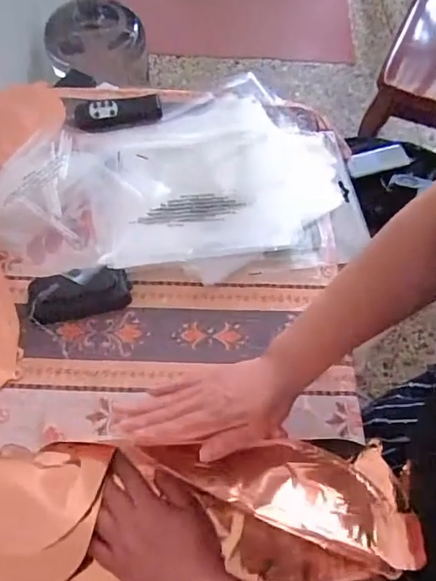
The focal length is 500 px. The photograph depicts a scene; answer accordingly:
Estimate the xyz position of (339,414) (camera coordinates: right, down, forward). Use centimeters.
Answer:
(12.3, 12.6, 50.7)

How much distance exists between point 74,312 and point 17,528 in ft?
0.682

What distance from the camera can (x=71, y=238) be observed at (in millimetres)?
583

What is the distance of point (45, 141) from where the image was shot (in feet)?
2.046

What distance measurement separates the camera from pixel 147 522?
1.409 feet

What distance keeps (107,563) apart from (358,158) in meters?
0.778

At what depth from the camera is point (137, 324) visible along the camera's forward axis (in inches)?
21.33

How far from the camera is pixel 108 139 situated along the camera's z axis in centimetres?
64.6

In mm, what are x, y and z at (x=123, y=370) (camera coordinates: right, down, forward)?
(-98, 83, 521)

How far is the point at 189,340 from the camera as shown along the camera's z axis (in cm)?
53.6

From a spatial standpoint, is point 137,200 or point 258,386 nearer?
point 258,386

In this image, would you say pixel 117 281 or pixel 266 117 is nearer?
pixel 117 281

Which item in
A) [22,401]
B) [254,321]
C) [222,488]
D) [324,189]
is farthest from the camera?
[324,189]

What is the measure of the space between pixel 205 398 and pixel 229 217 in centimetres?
22.6

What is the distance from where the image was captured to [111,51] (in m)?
1.290

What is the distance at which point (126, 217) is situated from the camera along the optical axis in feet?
1.945

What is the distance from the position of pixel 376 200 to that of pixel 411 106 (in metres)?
0.368

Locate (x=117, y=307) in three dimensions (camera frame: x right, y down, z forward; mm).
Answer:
(-110, 19, 549)

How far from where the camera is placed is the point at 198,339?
537 mm

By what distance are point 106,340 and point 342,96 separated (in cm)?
140.7

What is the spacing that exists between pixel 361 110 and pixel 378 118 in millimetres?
518

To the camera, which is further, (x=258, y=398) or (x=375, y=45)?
(x=375, y=45)

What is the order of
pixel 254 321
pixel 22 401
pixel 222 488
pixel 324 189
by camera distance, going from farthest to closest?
1. pixel 324 189
2. pixel 254 321
3. pixel 22 401
4. pixel 222 488
